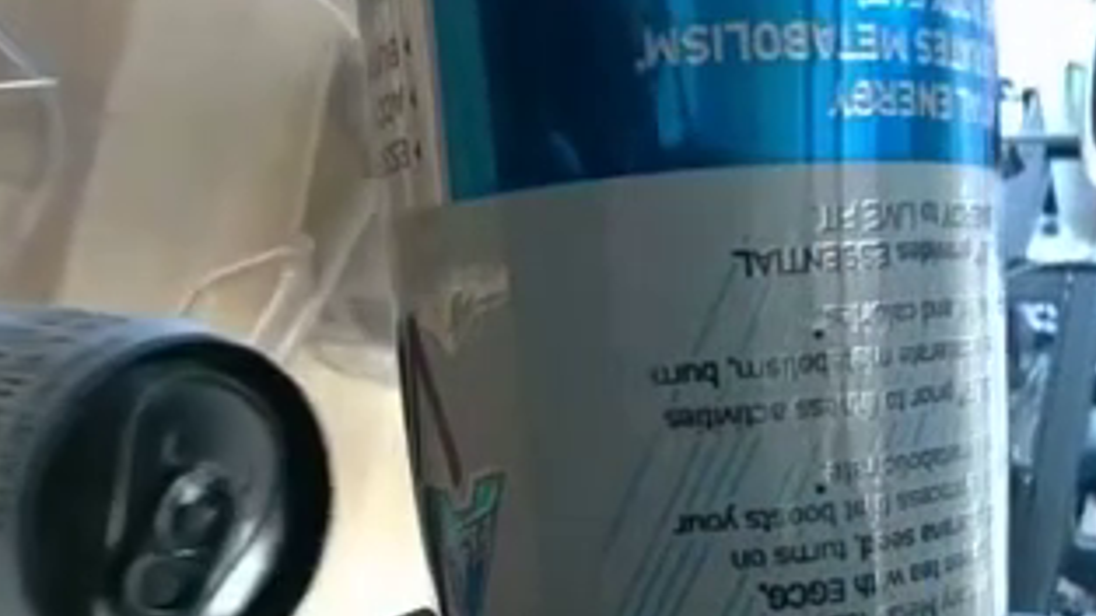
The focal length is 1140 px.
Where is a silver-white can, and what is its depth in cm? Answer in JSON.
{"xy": [688, 474], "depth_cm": 8.4}
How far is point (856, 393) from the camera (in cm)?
8.6
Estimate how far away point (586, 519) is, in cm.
8.6
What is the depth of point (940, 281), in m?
0.089
